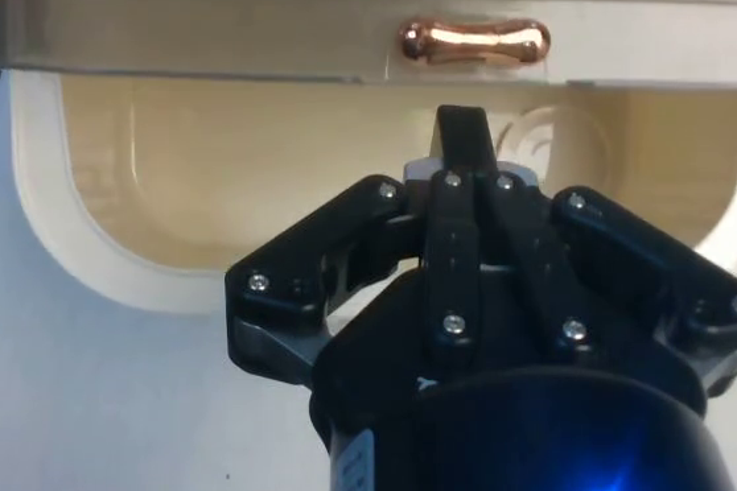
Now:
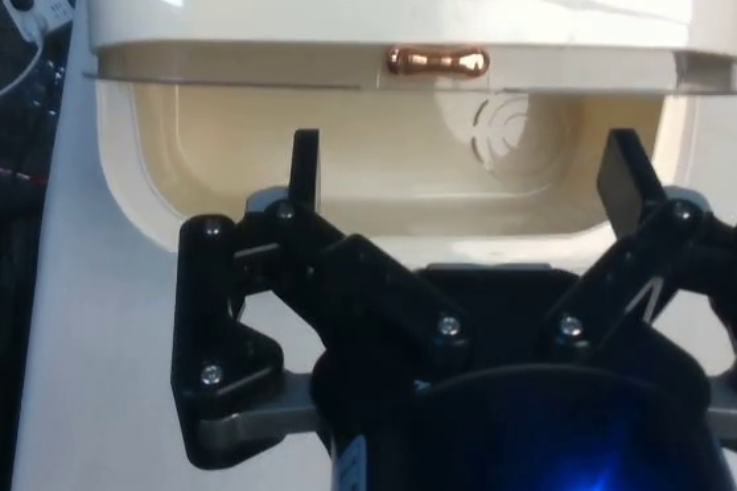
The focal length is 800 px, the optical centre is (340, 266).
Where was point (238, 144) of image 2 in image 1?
[208, 179]
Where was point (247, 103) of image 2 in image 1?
[219, 130]
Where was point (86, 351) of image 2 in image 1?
[18, 443]
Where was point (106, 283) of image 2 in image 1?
[44, 354]
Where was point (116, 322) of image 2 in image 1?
[56, 404]
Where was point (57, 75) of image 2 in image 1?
hidden
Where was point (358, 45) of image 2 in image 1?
out of view
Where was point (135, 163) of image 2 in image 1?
[62, 182]
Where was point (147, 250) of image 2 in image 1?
[95, 312]
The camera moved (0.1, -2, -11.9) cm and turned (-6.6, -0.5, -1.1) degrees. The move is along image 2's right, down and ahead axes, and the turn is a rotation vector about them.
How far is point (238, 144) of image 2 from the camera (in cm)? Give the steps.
In image 1: (208, 179)
Lens distortion: small
With the camera's turn undone = (208, 179) rotated by (6.6, 0.5, 1.1) degrees = (215, 82)
Disparity in y = 82 − 144 = -62 px
Pixels from centre = 82 − 266 = -184 px
Depth = (focal length × move down − pixels from centre × move ahead) ÷ disparity = (800 × (-2) − (-184) × (-11.9)) ÷ (-62) = (-1600 − 2189.6) ÷ (-62) = -3789.6 ÷ (-62) = 61.1 cm
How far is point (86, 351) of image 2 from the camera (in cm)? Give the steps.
In image 1: (18, 443)
Lens distortion: small
With the camera's turn undone = (18, 443) rotated by (6.6, 0.5, 1.1) degrees = (29, 342)
Disparity in x = 29 − 86 = -57 px
Pixels from centre = 29 − 340 = -311 px
Depth = (focal length × move right − pixels from centre × move ahead) ÷ disparity = (800 × 0.1 − (-311) × (-11.9)) ÷ (-57) = (80 − 3700.9) ÷ (-57) = -3620.9 ÷ (-57) = 63.5 cm
